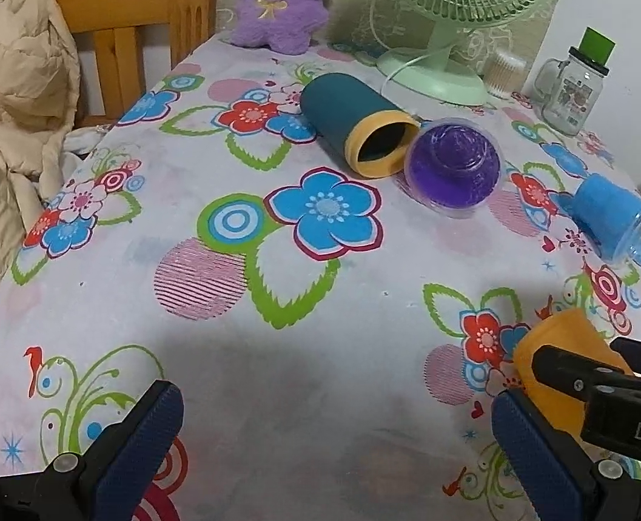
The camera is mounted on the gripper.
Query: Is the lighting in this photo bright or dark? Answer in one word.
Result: Bright
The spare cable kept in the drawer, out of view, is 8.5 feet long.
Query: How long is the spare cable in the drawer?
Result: The spare cable is 8.5 feet long.
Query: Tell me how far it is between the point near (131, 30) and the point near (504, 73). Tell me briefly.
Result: About 0.631 m apart.
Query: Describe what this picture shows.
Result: Black gripper jaws reach over a white floral-patterned cloth with several colourful containers, a clear bottle, a plush toy and a fan on it.
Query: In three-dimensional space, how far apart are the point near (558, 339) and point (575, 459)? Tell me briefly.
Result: roughly 0.122 m
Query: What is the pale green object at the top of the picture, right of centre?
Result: An electric fan
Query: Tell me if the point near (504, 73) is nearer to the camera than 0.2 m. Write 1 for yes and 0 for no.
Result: 0
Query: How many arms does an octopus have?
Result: An octopus has eight arms.
